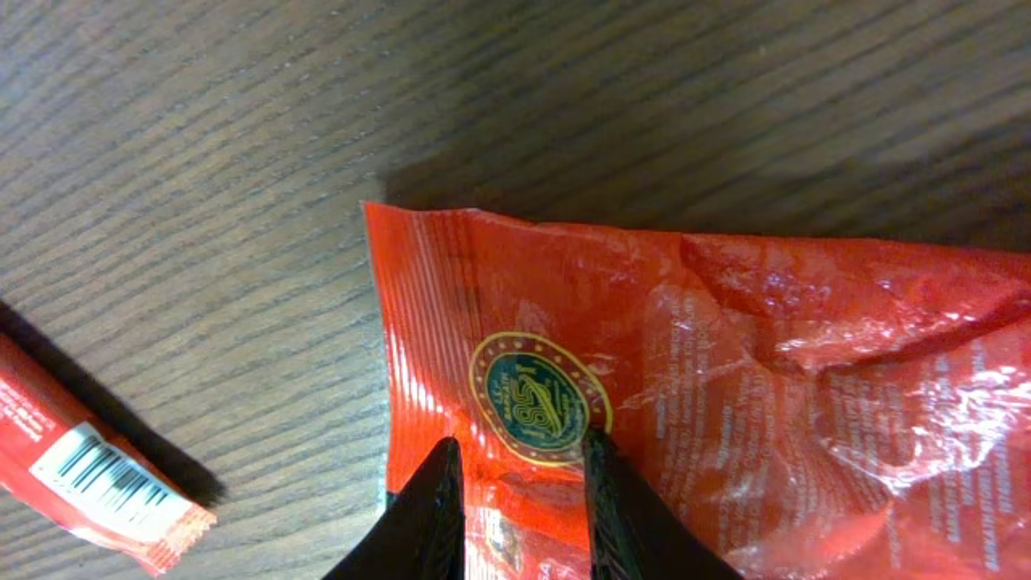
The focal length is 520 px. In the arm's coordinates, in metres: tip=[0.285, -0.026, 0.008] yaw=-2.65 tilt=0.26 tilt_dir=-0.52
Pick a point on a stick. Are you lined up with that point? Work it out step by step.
Stick: pixel (89, 468)
Where the gripper would land: (515, 458)
Gap right in the picture ≈ -0.103 m
Gap up in the picture ≈ -0.014 m
Picture right, in the arm's axes = (cos(yaw), sin(yaw)) = (cos(-2.65), sin(-2.65)) = (-0.882, -0.472)
Picture up, in the arm's axes = (-sin(yaw), cos(yaw)) = (0.472, -0.882)
Move = gap right * picture right + gap up * picture up = -0.103 * (-0.882, -0.472) + (-0.014) * (0.472, -0.882) = (0.084, 0.061) m
Goal = tip + move = (0.285, -0.026) + (0.084, 0.061) = (0.369, 0.035) m
Length of the move = sqrt(0.084^2 + 0.061^2) = 0.104 m
Lined up (within 0.02 m)? 0.104 >= 0.02, so no
